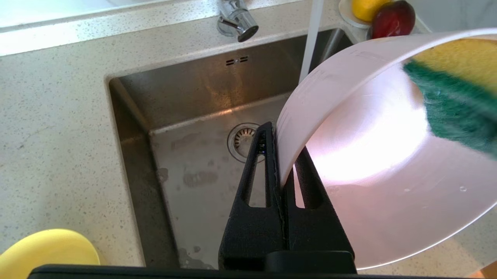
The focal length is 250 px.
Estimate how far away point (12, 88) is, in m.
0.40
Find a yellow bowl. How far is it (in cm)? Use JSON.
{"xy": [57, 245], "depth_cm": 30.0}
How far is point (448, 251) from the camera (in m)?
0.38
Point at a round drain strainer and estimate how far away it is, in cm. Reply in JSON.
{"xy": [240, 136], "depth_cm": 60.9}
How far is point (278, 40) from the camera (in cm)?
49.3
